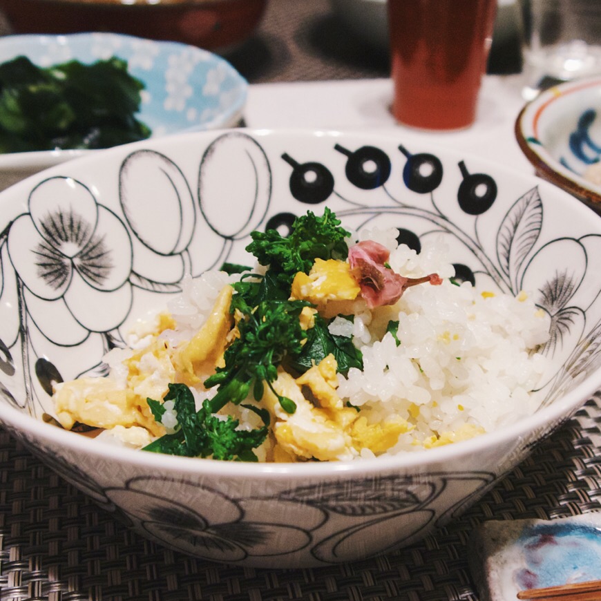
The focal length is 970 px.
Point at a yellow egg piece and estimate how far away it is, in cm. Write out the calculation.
Pixel: (325, 282)
Edge pixels: (292, 286), (355, 279)
Size in pixels = sqrt((355 - 292)**2 + (286 - 279)**2) = 63 px
Actual size ~ 1.8 cm
Depth = focal length * actual size / size in pixels = 970 * 1.8 / 63 = 27.7 cm
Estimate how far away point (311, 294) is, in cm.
27.3
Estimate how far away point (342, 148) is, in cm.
34.0
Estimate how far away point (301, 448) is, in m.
0.25
